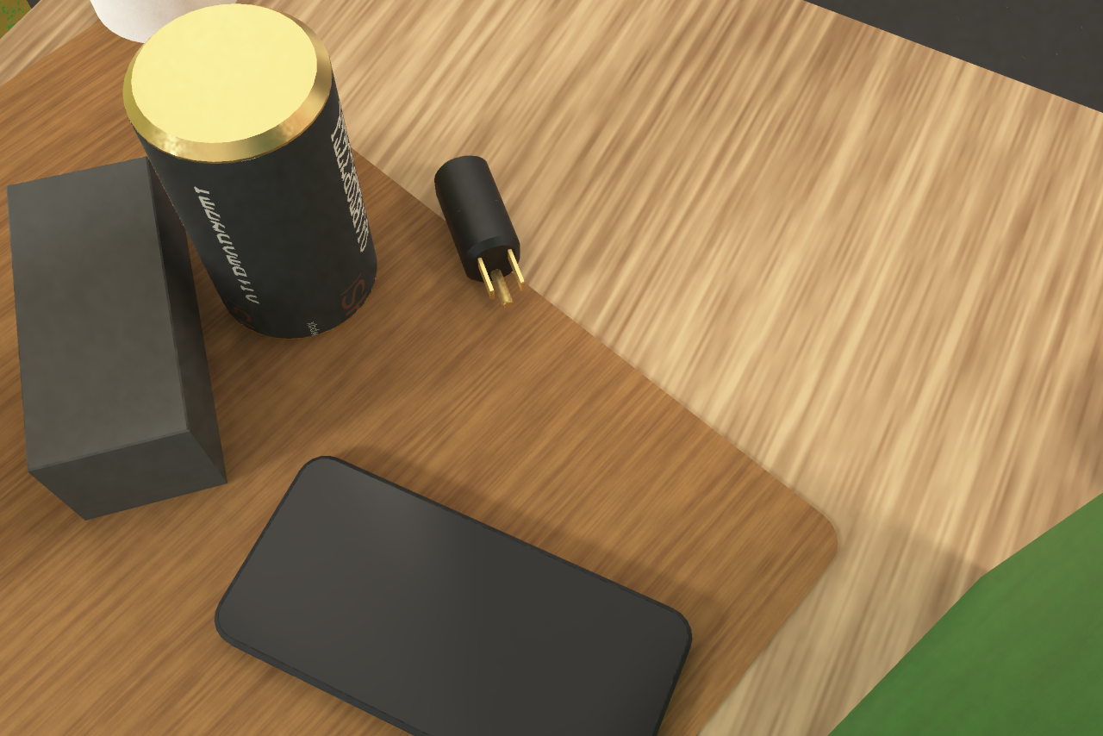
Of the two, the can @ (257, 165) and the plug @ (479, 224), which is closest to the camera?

the can

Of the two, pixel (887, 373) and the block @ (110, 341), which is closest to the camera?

the block @ (110, 341)

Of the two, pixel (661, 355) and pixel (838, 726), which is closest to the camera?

pixel (838, 726)

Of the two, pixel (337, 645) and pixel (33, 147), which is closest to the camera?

pixel (337, 645)

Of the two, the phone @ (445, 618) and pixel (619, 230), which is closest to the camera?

the phone @ (445, 618)

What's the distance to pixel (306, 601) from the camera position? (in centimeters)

approx. 36.5 centimetres

